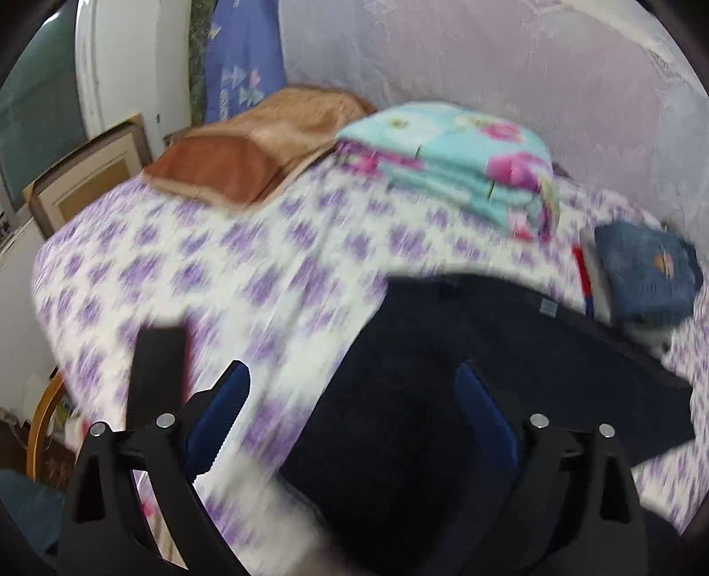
Query: Depth ordering question: the purple-flowered bedspread seen at (265, 275) in front of the dark navy pants seen at (487, 354) relative to the camera?
Result: Nope
Query: Depth ordering question: the folded turquoise floral blanket seen at (465, 163) in front of point (276, 413) relative to the camera?
Result: Nope
Query: Depth ordering question: point (267, 383) in front of the brown pillow seen at (248, 156) relative to the camera?
Result: Yep
Query: Depth ordering question: point (456, 79) in front of point (291, 367) relative to the camera?
Result: Nope
Query: Depth ordering question: point (286, 159) in front of point (489, 397) relative to the camera?
Result: Nope
Query: What is the true 3D distance from the folded turquoise floral blanket seen at (465, 163) to point (456, 79)?
Result: 41.7 centimeters
Query: How far from the camera would you say point (193, 99) is?
Result: 92.7 centimeters
Query: If you measured straight from point (291, 367) to the purple-flowered bedspread seen at (265, 275) with a ruler, what would you get?
Result: 11.5 centimeters
